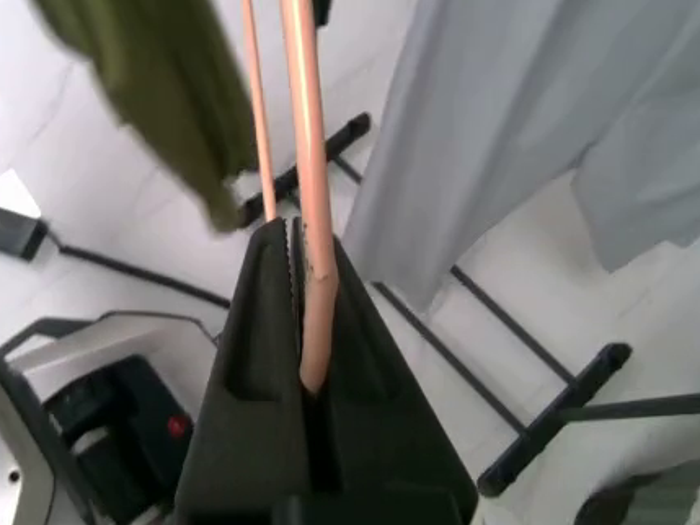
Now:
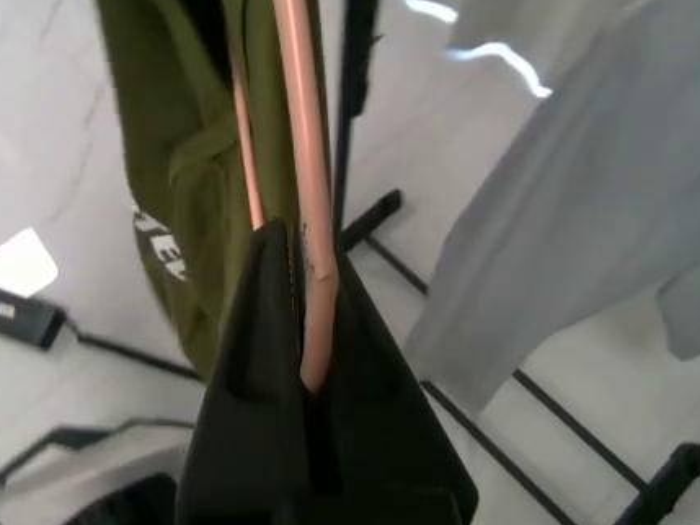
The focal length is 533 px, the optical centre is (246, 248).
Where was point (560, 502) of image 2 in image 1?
[497, 393]
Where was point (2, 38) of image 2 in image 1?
out of view
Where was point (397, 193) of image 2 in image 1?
[365, 116]
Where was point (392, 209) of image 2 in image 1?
[360, 132]
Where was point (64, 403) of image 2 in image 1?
[47, 302]
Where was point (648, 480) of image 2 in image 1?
[575, 374]
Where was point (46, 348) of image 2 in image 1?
[29, 258]
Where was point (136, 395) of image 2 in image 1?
[114, 300]
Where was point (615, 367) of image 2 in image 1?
[556, 277]
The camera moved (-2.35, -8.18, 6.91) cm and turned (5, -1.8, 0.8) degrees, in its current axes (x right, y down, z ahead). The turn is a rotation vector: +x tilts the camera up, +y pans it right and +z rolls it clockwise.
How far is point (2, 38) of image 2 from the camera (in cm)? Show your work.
In image 1: out of view, so can't triangulate
Depth ≈ 161.4 cm
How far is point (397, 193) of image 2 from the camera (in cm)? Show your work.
In image 1: (365, 116)
Lens distortion: small
Without the rotation = (365, 116) rotated by (-5, 1.8, -0.8) degrees = (379, 162)
Parallax in y = 162 - 193 = -31 px
Pixels from centre = 162 - 248 = -86 px
Depth = (focal length × move down - pixels from centre × move ahead) / parallax = (533 × (-8.18) - (-86) × 6.91) / (-31) = (-4359.94 - (-594.26)) / (-31) = -3765.68 / (-31) = 121.5 cm
